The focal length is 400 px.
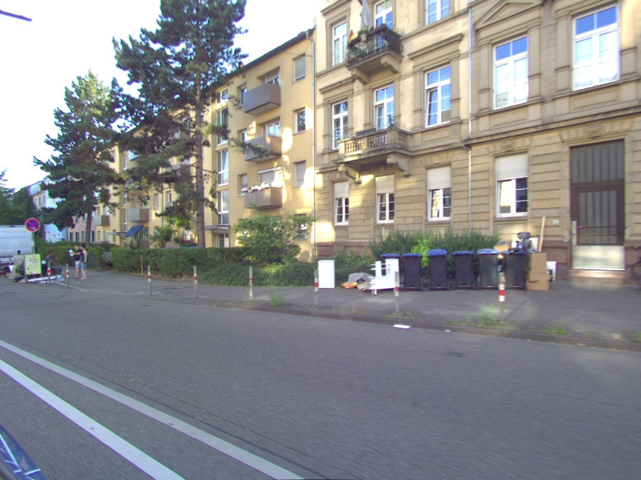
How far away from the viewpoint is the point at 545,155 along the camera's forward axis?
12.6m

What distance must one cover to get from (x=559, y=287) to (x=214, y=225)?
2197cm

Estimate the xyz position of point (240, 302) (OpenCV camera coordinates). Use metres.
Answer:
(-2.05, 1.57, 10.29)

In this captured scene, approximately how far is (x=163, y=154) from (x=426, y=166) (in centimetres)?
1192

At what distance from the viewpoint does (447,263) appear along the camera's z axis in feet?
37.1

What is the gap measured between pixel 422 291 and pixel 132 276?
13650 millimetres

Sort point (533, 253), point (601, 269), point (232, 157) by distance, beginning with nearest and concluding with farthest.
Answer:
point (533, 253) → point (601, 269) → point (232, 157)

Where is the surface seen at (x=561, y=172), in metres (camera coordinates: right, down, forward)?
(7.41, -2.02, 12.34)

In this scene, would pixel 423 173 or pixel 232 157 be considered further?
pixel 232 157

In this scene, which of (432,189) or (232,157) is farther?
(232,157)

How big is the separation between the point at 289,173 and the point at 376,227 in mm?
6428

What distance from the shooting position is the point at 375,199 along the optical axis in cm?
1792

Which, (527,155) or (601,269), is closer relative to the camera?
(601,269)

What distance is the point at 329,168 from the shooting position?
63.6ft

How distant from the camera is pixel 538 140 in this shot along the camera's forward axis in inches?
502

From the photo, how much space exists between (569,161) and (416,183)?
5403 millimetres

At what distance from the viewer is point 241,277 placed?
1441 centimetres

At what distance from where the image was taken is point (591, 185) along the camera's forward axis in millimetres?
12059

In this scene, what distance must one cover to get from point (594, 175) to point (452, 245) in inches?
180

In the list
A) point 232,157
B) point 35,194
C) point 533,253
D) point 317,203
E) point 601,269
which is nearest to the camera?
point 533,253

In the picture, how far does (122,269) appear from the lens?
64.8ft

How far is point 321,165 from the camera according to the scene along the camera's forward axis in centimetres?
2003

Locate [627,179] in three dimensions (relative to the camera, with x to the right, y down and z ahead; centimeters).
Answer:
(861, -166, 1127)
